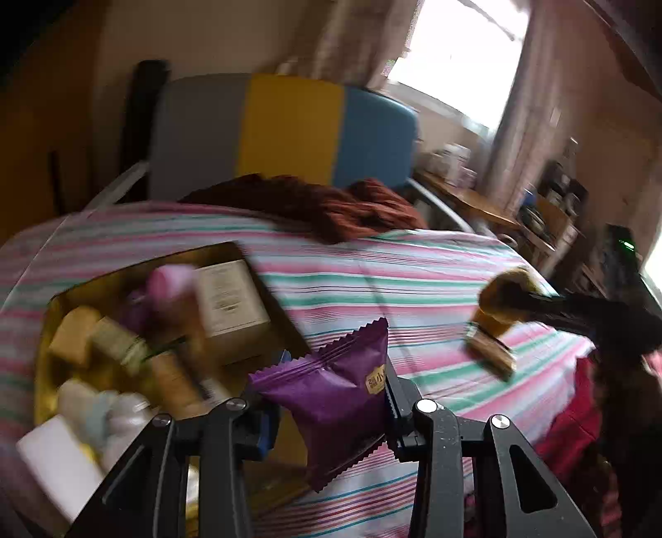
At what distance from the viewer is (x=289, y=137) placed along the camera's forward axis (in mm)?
826

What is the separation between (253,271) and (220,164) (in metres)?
0.77

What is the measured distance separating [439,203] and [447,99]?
91.2 cm

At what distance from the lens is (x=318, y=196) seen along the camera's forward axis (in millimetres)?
448

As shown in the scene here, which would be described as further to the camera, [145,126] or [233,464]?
[145,126]

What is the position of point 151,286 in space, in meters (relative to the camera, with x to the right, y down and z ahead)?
(-0.183, -0.005, 0.216)

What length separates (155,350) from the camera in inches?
8.41

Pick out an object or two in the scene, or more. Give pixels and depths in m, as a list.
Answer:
- purple packet (336,396): 0.084 m
- striped sheet (414,286): 0.420 m

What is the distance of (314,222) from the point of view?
46.4 cm

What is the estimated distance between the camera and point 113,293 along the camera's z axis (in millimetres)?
232

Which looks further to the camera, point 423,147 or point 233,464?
point 423,147

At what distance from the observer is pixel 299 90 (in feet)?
2.45

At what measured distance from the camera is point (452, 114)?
3.833 ft

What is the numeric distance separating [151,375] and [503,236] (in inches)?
55.39

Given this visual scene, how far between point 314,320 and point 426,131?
4.763ft

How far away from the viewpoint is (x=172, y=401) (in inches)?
6.68

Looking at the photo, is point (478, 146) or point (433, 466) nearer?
point (433, 466)

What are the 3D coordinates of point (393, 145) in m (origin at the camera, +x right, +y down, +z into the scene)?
(0.276, -0.630, 0.951)
